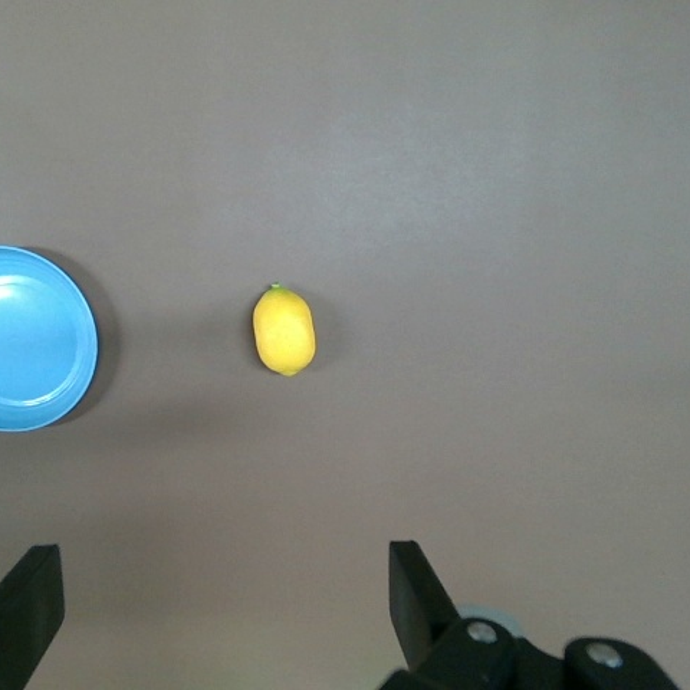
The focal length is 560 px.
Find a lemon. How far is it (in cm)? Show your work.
Position in the image: (285, 328)
Edge pixels: (283, 288), (283, 375)
Span in the image = 375 - 288 = 87 px
True span ≈ 8.6 cm
Distance from the camera = focal length * true span / span in the image = 560 * 8.6 / 87 = 55.4 cm
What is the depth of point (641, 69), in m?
0.53
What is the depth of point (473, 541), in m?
0.62
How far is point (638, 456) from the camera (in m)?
0.60
